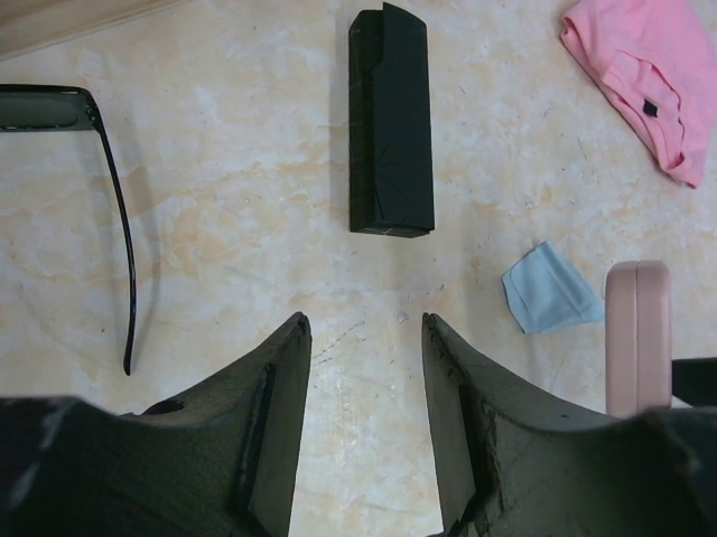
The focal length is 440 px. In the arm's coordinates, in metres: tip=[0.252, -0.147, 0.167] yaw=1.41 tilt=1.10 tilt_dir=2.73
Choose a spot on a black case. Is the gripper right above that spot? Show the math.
Black case: pixel (389, 101)
Spot straight below the gripper: (268, 334)
Offset right in the image ≈ 0.068 m
Offset up in the image ≈ 0.158 m
Image right, in the arm's axes = (cos(yaw), sin(yaw)) = (cos(1.41), sin(1.41)) = (0.160, 0.987)
Image up, in the arm's axes = (-sin(yaw), cos(yaw)) = (-0.987, 0.160)
Move = offset right · image right + offset up · image up = 0.068 · (0.160, 0.987) + 0.158 · (-0.987, 0.160) = (-0.145, 0.092) m
Target = tip + move = (0.252, -0.147) + (-0.145, 0.092) = (0.107, -0.055) m
Distance to move = √((-0.145)² + 0.092²) = 0.172 m
Lined up (within 0.02 m)? 0.172 ≥ 0.02, so no
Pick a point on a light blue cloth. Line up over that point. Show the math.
Light blue cloth: pixel (549, 295)
Spot straight below the gripper: (268, 334)
Offset right in the image ≈ 0.249 m
Offset up in the image ≈ 0.036 m
Image right, in the arm's axes = (cos(yaw), sin(yaw)) = (cos(1.41), sin(1.41)) = (0.160, 0.987)
Image up, in the arm's axes = (-sin(yaw), cos(yaw)) = (-0.987, 0.160)
Move = offset right · image right + offset up · image up = 0.249 · (0.160, 0.987) + 0.036 · (-0.987, 0.160) = (0.004, 0.252) m
Target = tip + move = (0.252, -0.147) + (0.004, 0.252) = (0.256, 0.105) m
Distance to move = √(0.004² + 0.252²) = 0.252 m
Lined up to begin with (within 0.02 m)? 0.252 ≥ 0.02, so no
